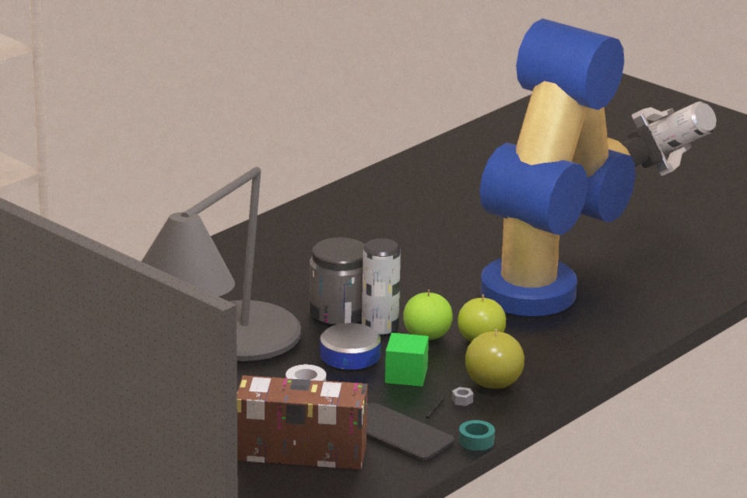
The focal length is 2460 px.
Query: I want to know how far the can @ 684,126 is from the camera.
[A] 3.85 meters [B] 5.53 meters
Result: A
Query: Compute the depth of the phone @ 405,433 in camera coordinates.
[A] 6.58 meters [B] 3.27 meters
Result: B
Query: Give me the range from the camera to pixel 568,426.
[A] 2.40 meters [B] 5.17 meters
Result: B
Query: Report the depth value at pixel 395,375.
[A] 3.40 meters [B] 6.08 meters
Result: A
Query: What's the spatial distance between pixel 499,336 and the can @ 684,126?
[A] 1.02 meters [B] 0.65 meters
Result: B
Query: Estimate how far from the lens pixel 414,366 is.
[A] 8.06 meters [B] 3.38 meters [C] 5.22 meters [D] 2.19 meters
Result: B
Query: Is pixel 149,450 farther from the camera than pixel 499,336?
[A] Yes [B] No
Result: B
